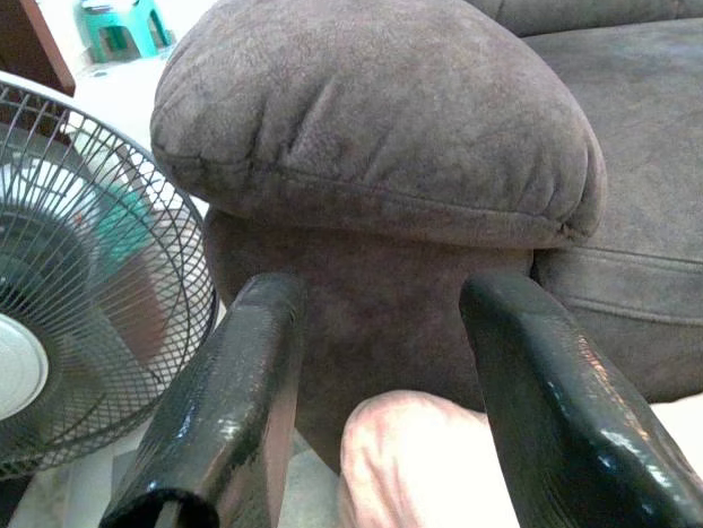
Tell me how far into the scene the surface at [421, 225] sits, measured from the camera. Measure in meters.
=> 0.230
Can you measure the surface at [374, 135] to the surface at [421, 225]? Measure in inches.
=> 2.1
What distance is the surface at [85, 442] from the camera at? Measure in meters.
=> 0.390
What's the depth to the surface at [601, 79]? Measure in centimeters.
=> 43.7
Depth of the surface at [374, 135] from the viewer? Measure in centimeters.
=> 20.5
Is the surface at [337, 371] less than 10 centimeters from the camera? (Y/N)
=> N
